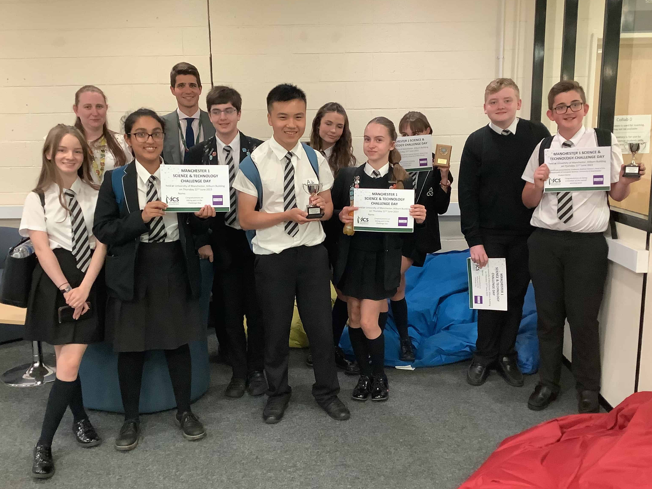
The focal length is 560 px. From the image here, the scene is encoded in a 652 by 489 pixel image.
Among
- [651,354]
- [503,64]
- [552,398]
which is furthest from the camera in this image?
[503,64]

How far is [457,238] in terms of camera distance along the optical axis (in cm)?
472

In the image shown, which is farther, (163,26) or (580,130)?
(163,26)

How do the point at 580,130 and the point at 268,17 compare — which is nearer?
the point at 580,130

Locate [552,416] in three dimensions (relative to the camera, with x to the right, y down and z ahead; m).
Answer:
(1.11, 0.84, 2.73)

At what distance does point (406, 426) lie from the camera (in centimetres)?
270

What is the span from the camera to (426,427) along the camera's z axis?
2691 mm

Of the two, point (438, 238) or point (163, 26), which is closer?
point (438, 238)

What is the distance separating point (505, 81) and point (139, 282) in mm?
2035

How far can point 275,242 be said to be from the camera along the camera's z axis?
8.62 feet

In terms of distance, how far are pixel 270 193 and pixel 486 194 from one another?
3.94ft

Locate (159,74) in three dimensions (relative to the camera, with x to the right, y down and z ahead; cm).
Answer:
(-133, -135, 449)

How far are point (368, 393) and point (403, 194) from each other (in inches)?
43.5

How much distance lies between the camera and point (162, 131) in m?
2.49

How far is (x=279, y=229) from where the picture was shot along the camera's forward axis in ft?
8.61

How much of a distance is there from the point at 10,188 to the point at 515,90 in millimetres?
3985

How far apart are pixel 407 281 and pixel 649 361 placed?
2028 millimetres

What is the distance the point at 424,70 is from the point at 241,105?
159 centimetres

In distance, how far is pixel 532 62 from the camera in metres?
4.36

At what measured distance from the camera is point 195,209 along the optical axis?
2.43 meters

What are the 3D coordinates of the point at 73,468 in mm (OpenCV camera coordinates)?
(-1088, 963, 2415)

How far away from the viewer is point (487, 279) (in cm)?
303

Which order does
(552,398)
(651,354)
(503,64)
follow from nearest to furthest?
(651,354), (552,398), (503,64)
